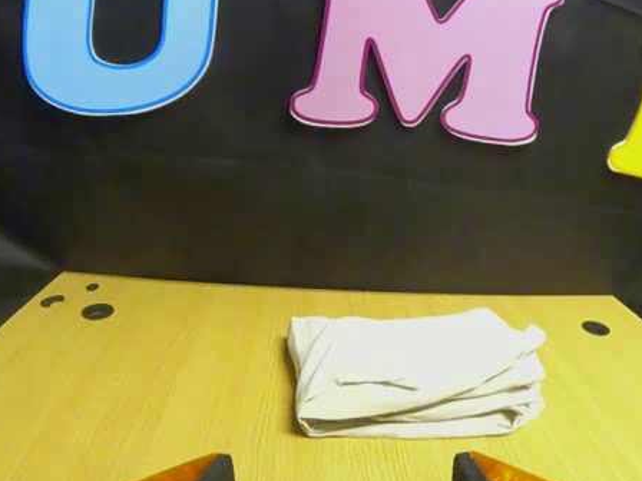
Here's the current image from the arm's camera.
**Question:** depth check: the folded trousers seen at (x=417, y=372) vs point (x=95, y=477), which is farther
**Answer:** Comparing how far the folded trousers seen at (x=417, y=372) and point (x=95, y=477) are from the camera, the farther is the folded trousers seen at (x=417, y=372).

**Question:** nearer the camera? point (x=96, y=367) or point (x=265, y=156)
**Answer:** In the depth comparison of point (x=96, y=367) and point (x=265, y=156), the closer one is point (x=96, y=367).

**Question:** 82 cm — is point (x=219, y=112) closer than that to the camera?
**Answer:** yes

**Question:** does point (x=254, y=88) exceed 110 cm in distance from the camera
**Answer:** no

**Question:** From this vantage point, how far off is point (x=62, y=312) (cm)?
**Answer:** The distance from the camera to point (x=62, y=312) is 67.9 cm.

